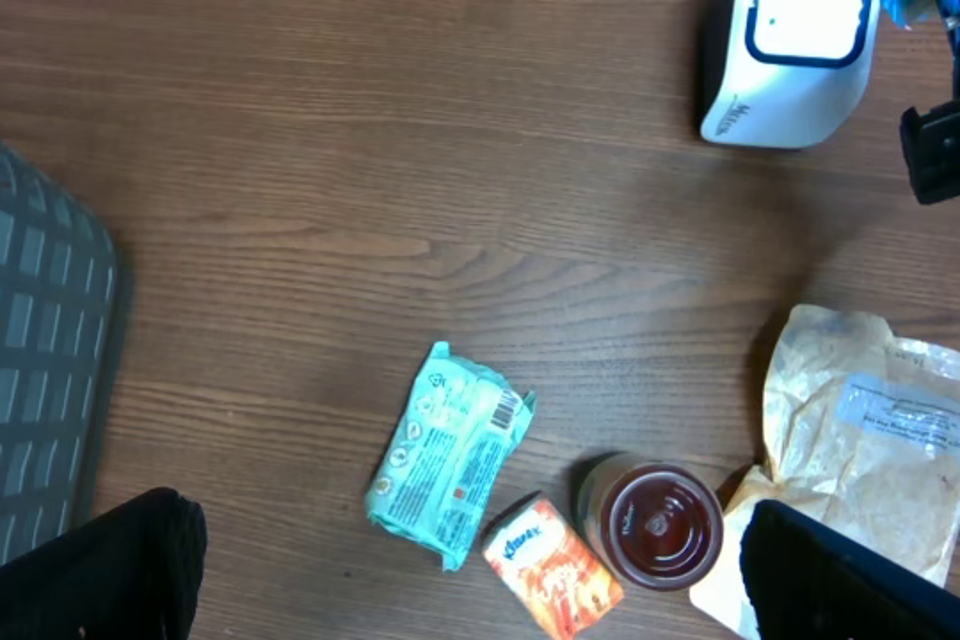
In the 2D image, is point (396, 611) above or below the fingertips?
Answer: below
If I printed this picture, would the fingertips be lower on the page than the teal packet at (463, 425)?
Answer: yes
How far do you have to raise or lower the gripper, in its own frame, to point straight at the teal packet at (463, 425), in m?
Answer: down 0.15 m
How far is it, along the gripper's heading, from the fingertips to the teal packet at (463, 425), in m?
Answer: about 0.23 m
